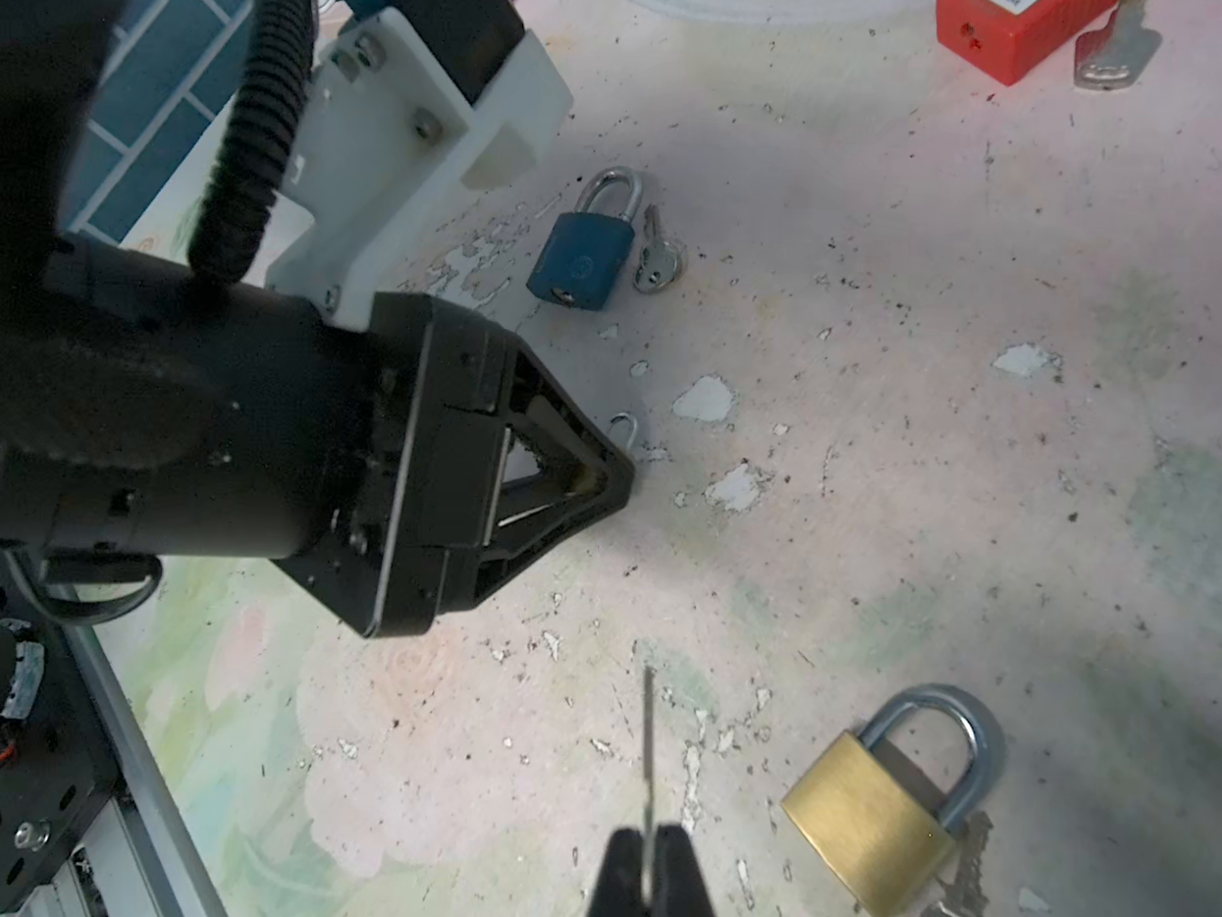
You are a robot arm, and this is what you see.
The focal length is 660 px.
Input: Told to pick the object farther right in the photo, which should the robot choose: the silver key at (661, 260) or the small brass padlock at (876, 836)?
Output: The small brass padlock
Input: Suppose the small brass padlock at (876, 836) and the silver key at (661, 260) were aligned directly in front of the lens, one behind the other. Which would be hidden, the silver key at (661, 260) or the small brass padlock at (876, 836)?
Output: The silver key
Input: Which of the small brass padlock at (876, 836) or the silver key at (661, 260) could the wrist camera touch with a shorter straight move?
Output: The small brass padlock
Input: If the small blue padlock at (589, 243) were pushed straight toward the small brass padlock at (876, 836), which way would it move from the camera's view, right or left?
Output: Right
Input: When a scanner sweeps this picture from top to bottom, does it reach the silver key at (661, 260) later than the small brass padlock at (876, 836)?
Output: No
